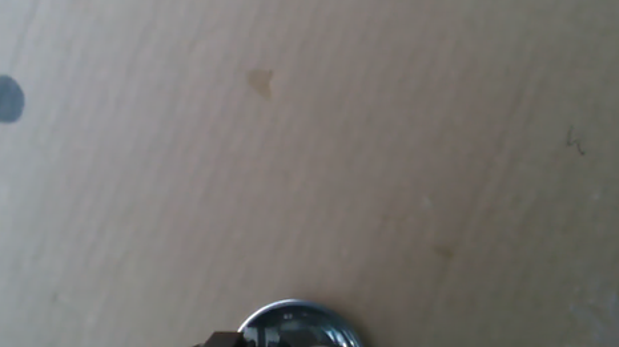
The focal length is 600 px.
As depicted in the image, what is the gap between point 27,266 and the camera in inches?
10.75

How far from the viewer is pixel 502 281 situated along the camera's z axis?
0.852 ft

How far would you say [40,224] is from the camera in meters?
0.273

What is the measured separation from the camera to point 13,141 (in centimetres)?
27.4

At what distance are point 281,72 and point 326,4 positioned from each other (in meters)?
0.036

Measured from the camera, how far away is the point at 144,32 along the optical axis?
0.271 m

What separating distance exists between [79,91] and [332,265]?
14.0cm

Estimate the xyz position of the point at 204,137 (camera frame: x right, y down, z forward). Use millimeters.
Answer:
(-47, -16, 269)

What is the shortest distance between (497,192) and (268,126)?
0.102 meters

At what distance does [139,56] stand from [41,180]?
7.3cm

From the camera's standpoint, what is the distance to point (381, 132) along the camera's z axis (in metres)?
0.264

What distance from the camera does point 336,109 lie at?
0.871ft

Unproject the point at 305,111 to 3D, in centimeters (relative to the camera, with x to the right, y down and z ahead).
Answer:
(-0.2, -2.8, 26.6)

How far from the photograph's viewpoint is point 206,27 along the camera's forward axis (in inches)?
10.62

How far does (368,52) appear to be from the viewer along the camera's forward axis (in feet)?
0.871

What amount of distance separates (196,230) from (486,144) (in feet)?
0.433

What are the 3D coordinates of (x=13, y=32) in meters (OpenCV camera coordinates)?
(-0.138, -0.066, 0.275)

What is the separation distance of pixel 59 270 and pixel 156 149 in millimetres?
72
